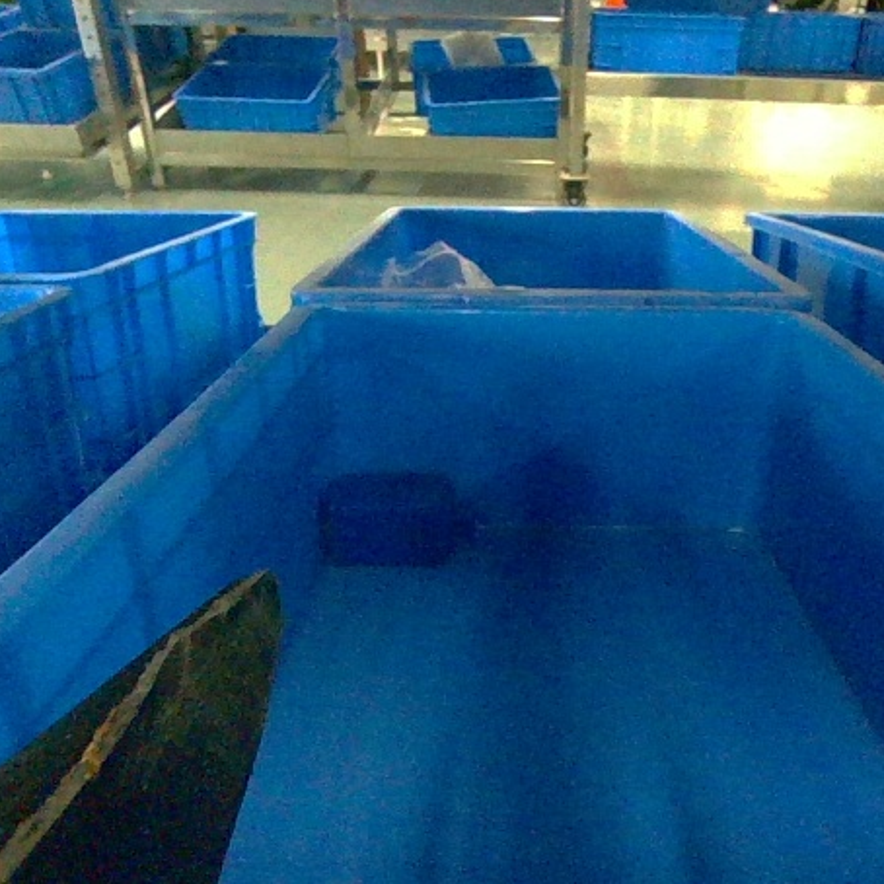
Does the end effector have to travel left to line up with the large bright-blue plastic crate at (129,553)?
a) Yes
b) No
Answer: a)
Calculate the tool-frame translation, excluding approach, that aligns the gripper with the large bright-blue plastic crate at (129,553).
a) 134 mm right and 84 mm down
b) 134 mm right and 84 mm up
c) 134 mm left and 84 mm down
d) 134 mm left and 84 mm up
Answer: c)
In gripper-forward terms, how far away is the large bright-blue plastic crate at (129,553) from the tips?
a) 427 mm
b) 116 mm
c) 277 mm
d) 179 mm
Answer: b)
